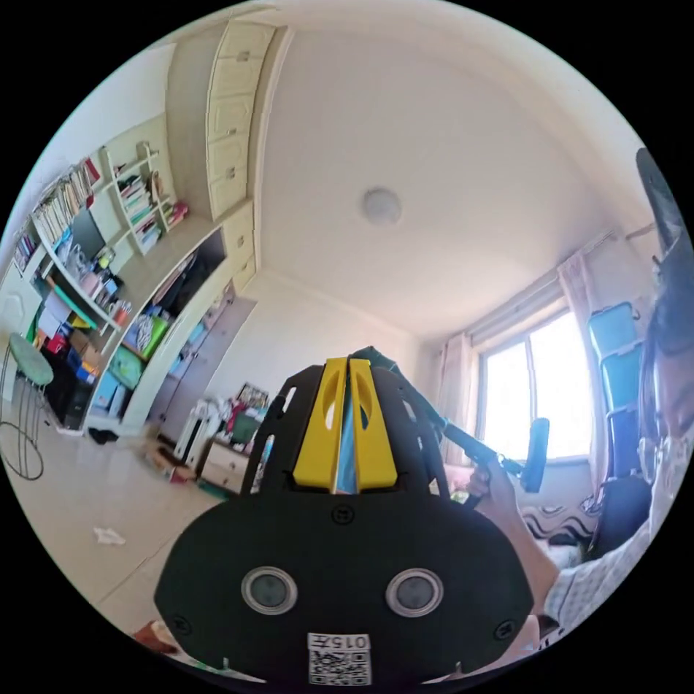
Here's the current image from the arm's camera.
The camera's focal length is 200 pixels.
sensor-to-pixel (296, 252) distance ... 2.9 metres.
camera-to-pixel (478, 252) distance ... 2.0 metres.
additional distance pixel (401, 252) beyond pixel (217, 204) ... 0.8 metres.
which farther pixel (249, 183) or pixel (510, 322) ... Pixel (510, 322).
depth of pixel (258, 224) ... 2.5 metres.
